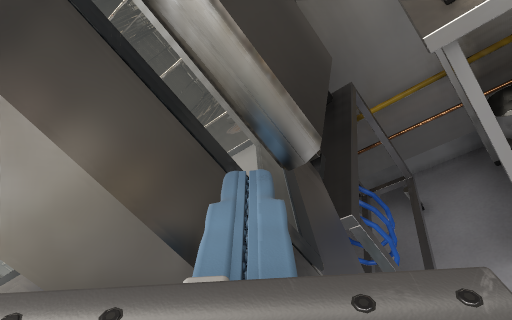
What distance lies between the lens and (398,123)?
163.2 cm

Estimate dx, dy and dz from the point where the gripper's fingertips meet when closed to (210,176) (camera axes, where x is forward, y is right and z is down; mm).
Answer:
(44, -25, -4)

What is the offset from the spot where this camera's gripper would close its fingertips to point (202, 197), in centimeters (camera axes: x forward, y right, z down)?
(1.7, -2.5, 0.6)

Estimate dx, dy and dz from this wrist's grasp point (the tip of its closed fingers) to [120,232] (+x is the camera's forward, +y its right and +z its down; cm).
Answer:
(-3.7, -4.7, 1.3)

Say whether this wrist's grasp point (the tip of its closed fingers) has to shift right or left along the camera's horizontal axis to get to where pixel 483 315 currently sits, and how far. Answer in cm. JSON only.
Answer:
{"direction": "right", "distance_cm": 4.5}

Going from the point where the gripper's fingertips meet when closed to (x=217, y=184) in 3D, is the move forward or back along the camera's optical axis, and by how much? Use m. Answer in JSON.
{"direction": "forward", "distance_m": 0.046}

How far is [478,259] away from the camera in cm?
121.5

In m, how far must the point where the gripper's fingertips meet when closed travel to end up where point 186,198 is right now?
0.031

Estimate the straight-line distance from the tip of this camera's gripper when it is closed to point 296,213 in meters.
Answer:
0.177

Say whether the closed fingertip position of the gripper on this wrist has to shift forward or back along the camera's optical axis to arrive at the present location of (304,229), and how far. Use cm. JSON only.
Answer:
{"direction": "forward", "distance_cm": 15.5}

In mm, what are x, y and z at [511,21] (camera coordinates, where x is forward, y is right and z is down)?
(1297, 979, -531)

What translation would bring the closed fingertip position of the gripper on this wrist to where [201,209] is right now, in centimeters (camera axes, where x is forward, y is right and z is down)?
(0.8, -2.4, 1.1)

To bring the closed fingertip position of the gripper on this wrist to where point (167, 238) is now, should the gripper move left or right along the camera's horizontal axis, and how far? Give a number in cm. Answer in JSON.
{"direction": "left", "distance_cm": 3.1}

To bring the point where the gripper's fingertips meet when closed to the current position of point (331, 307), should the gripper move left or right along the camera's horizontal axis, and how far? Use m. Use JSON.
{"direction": "right", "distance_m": 0.018}

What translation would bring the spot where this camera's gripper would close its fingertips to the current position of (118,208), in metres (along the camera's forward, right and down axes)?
(-0.041, -0.046, 0.004)

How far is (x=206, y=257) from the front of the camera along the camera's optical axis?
10.2 cm

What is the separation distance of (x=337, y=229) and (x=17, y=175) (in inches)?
17.08

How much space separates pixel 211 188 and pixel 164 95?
0.237 feet

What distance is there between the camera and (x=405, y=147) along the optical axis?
1.695 m
